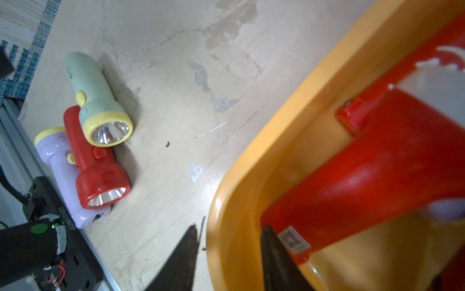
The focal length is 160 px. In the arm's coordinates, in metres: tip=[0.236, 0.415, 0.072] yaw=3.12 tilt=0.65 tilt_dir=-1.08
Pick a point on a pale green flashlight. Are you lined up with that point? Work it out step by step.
Pale green flashlight: pixel (92, 101)
Going straight down, the gripper lands at: (230, 237)
Error right in the picture ≈ -0.165 m
Error up in the picture ≈ 0.100 m
Picture right, in the arm's axes = (cos(yaw), sin(yaw)) = (cos(3.12), sin(3.12)) = (-1.000, 0.022)
Picture up, in the arm's axes = (-sin(yaw), cos(yaw)) = (-0.022, -1.000)
Move = error right × picture right + error up × picture up = -0.165 × (-1.000, 0.022) + 0.100 × (-0.022, -1.000) = (0.163, -0.104) m
Goal = tip + move = (0.236, 0.415) + (0.163, -0.104) = (0.399, 0.311) m
Distance to move = √(0.163² + (-0.104)²) = 0.193 m
Lined up (within 0.02 m)? 0.193 ≥ 0.02, so no
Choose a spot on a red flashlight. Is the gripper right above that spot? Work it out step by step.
Red flashlight: pixel (96, 166)
Going straight down, the gripper lands at: (230, 237)
Error right in the picture ≈ -0.165 m
Error up in the picture ≈ 0.034 m
Picture right, in the arm's axes = (cos(yaw), sin(yaw)) = (cos(3.12), sin(3.12)) = (-1.000, 0.022)
Picture up, in the arm's axes = (-sin(yaw), cos(yaw)) = (-0.022, -1.000)
Move = error right × picture right + error up × picture up = -0.165 × (-1.000, 0.022) + 0.034 × (-0.022, -1.000) = (0.164, -0.038) m
Goal = tip + move = (0.236, 0.415) + (0.164, -0.038) = (0.400, 0.377) m
Distance to move = √(0.164² + (-0.038)²) = 0.168 m
Lined up (within 0.02 m)? 0.168 ≥ 0.02, so no
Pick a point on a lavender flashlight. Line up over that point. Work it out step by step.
Lavender flashlight: pixel (57, 161)
Going straight down, the gripper lands at: (230, 237)
Error right in the picture ≈ -0.235 m
Error up in the picture ≈ 0.039 m
Picture right, in the arm's axes = (cos(yaw), sin(yaw)) = (cos(3.12), sin(3.12)) = (-1.000, 0.022)
Picture up, in the arm's axes = (-sin(yaw), cos(yaw)) = (-0.022, -1.000)
Move = error right × picture right + error up × picture up = -0.235 × (-1.000, 0.022) + 0.039 × (-0.022, -1.000) = (0.234, -0.044) m
Goal = tip + move = (0.236, 0.415) + (0.234, -0.044) = (0.470, 0.371) m
Distance to move = √(0.234² + (-0.044)²) = 0.238 m
Lined up before moving (within 0.02 m)? 0.238 ≥ 0.02, so no
